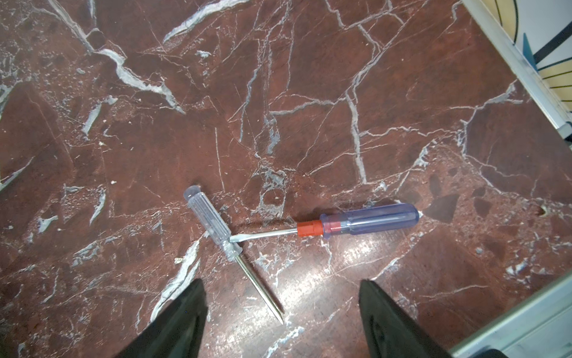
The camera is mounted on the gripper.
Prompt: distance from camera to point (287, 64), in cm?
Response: 19.6 cm

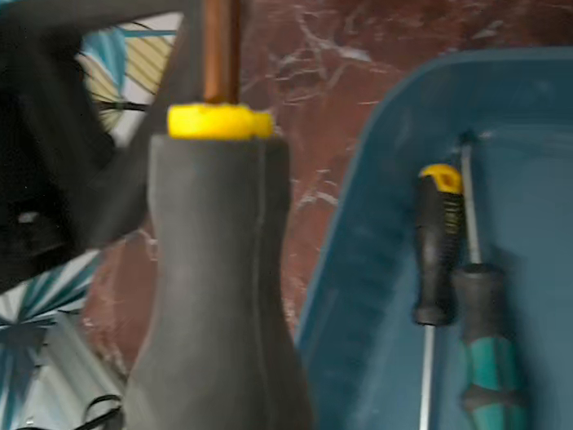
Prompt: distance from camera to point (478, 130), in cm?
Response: 33.3 cm

